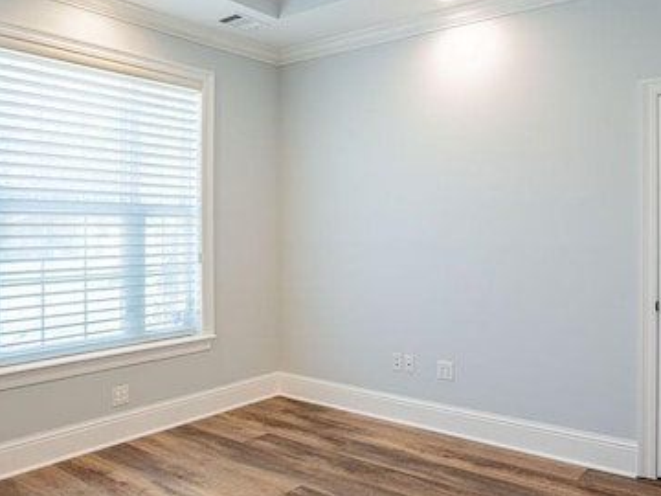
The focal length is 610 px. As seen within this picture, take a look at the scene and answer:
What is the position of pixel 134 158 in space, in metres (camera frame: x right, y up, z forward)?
(-1.27, 0.59, 4.01)

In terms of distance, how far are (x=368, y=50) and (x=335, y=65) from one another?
316mm

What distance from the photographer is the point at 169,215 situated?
424 cm

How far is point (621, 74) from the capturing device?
325cm

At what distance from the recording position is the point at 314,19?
13.3ft

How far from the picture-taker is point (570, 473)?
3.34 m

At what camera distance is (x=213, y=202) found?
4.44 metres

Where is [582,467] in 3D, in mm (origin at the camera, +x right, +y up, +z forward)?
(1396, -1206, 3408)

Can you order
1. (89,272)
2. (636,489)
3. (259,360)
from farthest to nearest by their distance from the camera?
1. (259,360)
2. (89,272)
3. (636,489)

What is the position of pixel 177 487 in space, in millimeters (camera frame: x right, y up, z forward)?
(-788, -1230, 3255)

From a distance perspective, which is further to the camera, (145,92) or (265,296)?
(265,296)

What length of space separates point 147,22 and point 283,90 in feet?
4.10

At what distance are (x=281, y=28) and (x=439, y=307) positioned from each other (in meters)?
2.24

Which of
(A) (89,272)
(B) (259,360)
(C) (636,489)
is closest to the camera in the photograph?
(C) (636,489)

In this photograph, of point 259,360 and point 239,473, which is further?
point 259,360

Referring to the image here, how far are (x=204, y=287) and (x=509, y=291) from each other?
2.11 metres

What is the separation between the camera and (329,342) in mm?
4664

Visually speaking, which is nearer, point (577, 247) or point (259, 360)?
point (577, 247)

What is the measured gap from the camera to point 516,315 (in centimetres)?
368

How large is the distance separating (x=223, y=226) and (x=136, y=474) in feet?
5.87

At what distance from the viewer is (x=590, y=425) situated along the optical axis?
3.43 metres

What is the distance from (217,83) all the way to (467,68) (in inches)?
71.0

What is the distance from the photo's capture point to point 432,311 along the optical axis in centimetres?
407
